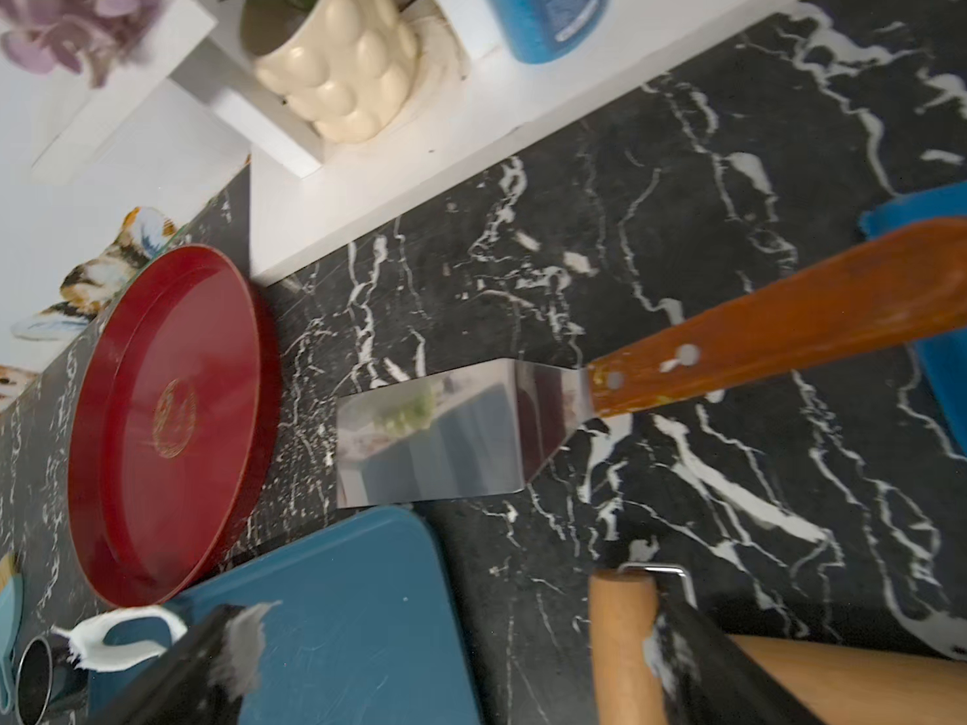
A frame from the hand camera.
The approach-axis offset between the TCP and the red plate at (177, 415) is 30.0 centimeters.
The scraper at (880, 284) is positioned to the gripper's right.
Depth-wise, along the approach, the scraper at (880, 284) lies in front of the fingers by 4.4 centimeters.
